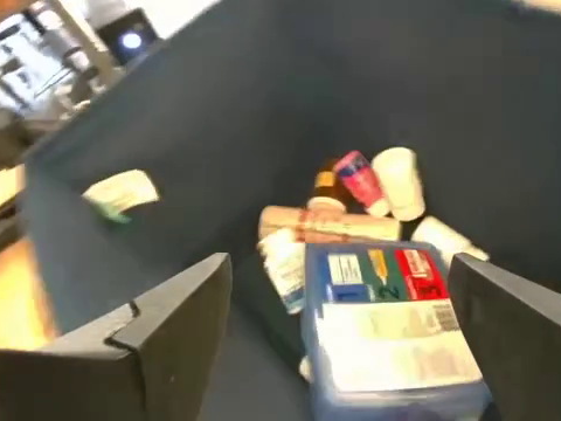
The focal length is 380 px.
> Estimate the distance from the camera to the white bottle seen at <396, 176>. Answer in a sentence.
The depth at the white bottle seen at <396, 176> is 14.0 in.
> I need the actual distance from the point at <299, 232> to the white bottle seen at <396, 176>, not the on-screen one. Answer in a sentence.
The vector from the point at <299, 232> to the white bottle seen at <396, 176> has a length of 4.3 in.
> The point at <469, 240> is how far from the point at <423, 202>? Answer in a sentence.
Measured in 3D, the distance from the point at <423, 202> to the point at <469, 240> is 2.3 in.
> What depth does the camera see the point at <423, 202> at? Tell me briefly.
The point at <423, 202> is at a depth of 15.2 in.
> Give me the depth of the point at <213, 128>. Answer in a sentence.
The distance from the camera to the point at <213, 128> is 14.2 in.
